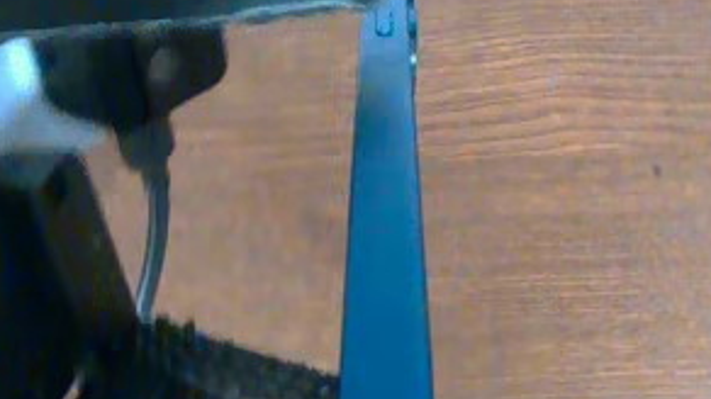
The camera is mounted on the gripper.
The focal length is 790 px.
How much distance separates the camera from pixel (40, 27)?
3.7 inches
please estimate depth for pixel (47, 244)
6.3 inches
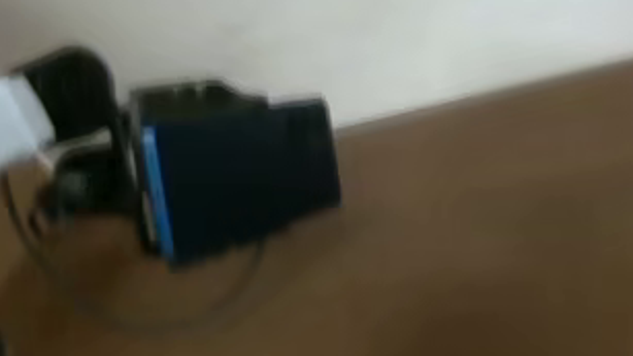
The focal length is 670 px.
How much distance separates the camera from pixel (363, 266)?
25.6 inches
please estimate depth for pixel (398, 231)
26.1 inches
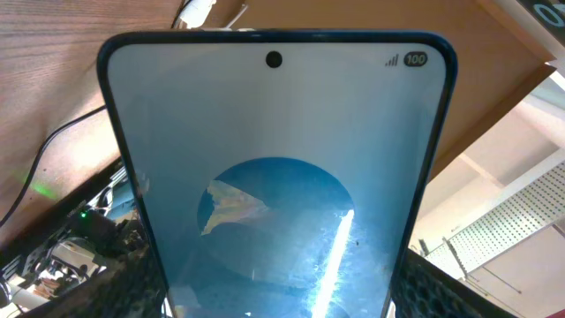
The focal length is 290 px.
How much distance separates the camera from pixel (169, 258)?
3.4 inches
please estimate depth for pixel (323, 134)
2.7 inches
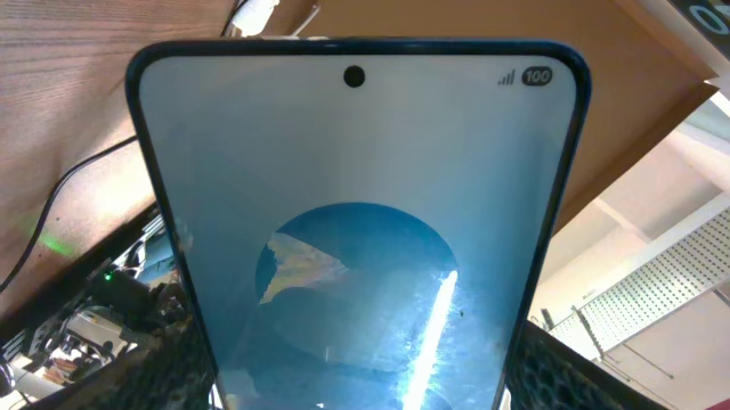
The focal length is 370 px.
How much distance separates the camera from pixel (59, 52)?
9.4 inches
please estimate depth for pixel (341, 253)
3.0 inches
